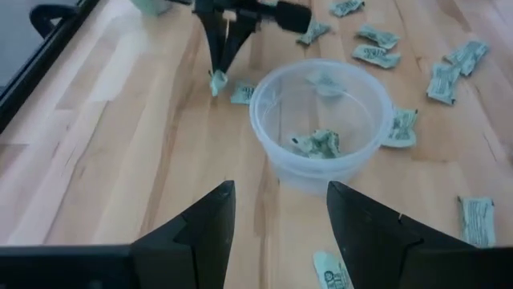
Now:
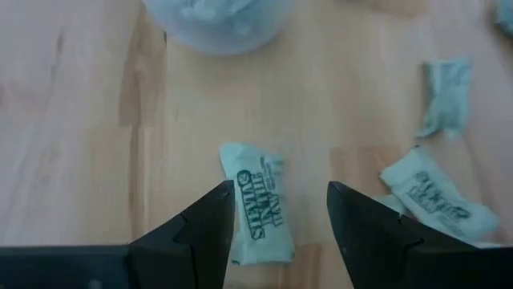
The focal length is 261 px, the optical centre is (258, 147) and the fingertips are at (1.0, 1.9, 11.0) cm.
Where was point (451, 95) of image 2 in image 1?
[479, 226]
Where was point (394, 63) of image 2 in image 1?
[433, 196]
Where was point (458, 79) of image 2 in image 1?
[484, 213]
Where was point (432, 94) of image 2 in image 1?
[464, 223]
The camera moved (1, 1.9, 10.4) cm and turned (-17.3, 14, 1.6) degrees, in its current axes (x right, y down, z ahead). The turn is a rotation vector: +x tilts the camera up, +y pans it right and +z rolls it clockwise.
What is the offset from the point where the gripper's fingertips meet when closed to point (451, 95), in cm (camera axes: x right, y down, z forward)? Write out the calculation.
Match in image 1: (479, 226)
Lens distortion: small
With the camera's turn undone = (479, 226) rotated by (17.3, -14, -1.6) degrees = (382, 135)
Parallax in x = 382 - 451 = -69 px
Pixels from centre = 382 - 258 = 124 px
Depth = (focal length · move right - pixels from centre · move ahead) / parallax = (261 · 1 - 124 · 10.4) / (-69) = (261 - 1289.6) / (-69) = -1028.6 / (-69) = 14.9 cm
Right of the camera ≈ 11.2 cm
Down from the camera ≈ -3.0 cm
From the fingertips = (right, down, depth) - fingertips = (11.2, -3.0, 14.9) - (1.0, 1.9, 11.0) = (10.2, -4.9, 3.9) cm
Between the fingers? no
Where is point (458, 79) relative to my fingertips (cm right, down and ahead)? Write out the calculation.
Match in image 1: (484, 213)
Lens distortion: small
With the camera's turn undone = (484, 213) rotated by (17.3, -14, -1.6) degrees = (387, 124)
Parallax in x = 387 - 458 = -71 px
Pixels from centre = 387 - 258 = 129 px
Depth = (focal length · move right - pixels from centre · move ahead) / parallax = (261 · 1 - 129 · 10.4) / (-71) = (261 - 1341.6) / (-71) = -1080.6 / (-71) = 15.2 cm
Right of the camera ≈ 11.8 cm
Down from the camera ≈ -4.0 cm
From the fingertips = (right, down, depth) - fingertips = (11.8, -4.0, 15.2) - (1.0, 1.9, 11.0) = (10.8, -5.9, 4.2) cm
Between the fingers? no
